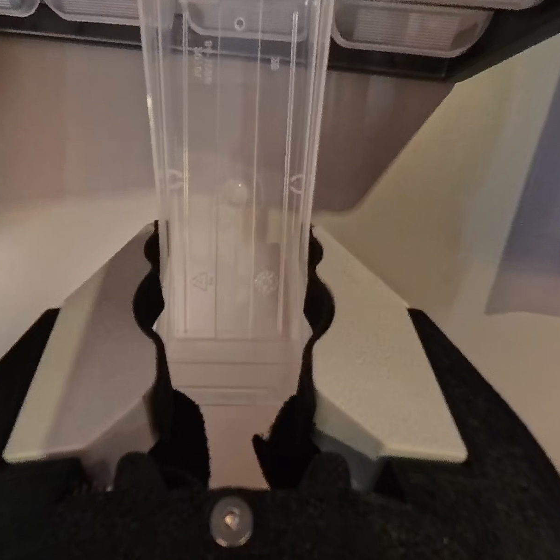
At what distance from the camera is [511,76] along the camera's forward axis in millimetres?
196

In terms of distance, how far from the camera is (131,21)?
0.15m

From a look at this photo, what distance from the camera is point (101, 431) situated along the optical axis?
0.205ft

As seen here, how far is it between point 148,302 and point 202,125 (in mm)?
76

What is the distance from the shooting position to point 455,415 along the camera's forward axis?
7.2 cm

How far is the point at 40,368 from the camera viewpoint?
72mm

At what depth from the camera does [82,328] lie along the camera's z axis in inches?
3.20

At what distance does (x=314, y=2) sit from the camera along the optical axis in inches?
4.44

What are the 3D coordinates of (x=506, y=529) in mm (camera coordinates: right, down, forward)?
(31, 35, 58)

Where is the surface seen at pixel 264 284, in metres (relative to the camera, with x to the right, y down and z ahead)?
(-0.008, 0.001, 0.149)

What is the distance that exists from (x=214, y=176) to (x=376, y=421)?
0.353ft

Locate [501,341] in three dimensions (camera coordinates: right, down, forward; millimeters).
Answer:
(127, 35, 238)

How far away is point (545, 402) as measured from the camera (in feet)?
0.82

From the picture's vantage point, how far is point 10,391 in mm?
67

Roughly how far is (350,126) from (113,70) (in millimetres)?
136
